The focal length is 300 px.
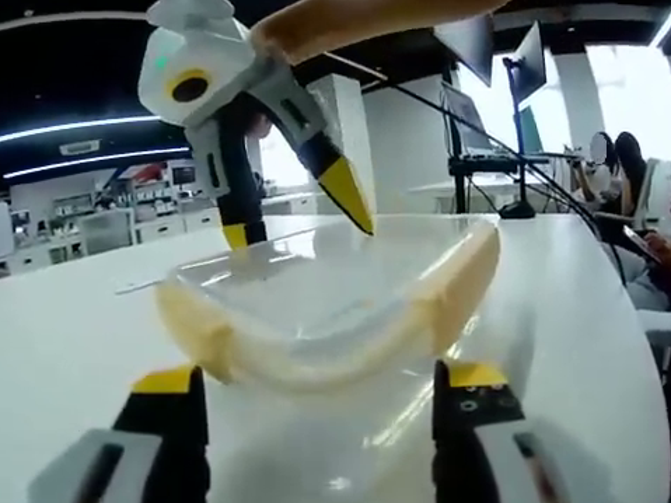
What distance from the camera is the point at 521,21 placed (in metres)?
2.45

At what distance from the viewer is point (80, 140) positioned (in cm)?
400.4

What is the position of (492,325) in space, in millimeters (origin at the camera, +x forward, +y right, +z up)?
(199, 121, -58)

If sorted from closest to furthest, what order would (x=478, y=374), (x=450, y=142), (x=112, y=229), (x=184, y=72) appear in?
(x=478, y=374) → (x=184, y=72) → (x=450, y=142) → (x=112, y=229)

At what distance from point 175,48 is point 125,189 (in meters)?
5.84

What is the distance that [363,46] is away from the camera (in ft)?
11.53

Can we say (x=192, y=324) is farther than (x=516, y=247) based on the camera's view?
No

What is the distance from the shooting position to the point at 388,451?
11.0cm

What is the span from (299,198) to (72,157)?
523.5 cm

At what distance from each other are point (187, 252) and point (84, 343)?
45.7 centimetres

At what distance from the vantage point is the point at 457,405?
0.08 m

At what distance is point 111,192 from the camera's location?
14.493 feet

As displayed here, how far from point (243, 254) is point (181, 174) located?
539.4 centimetres

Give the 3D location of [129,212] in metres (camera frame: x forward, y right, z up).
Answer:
(1.745, -1.483, 0.260)

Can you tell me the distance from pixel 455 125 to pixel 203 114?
0.77 m

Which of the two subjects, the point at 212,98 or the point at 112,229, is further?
the point at 112,229

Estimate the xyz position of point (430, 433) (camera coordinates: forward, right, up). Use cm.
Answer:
(11.6, 4.7, -8.7)

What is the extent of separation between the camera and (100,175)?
4.65 m

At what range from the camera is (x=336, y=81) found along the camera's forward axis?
4.11 m

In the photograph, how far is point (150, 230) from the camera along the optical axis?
204.5cm

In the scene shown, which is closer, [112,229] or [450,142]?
[450,142]

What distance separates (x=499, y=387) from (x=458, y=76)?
5.25 metres

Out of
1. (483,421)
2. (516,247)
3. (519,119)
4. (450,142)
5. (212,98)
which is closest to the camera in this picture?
(483,421)
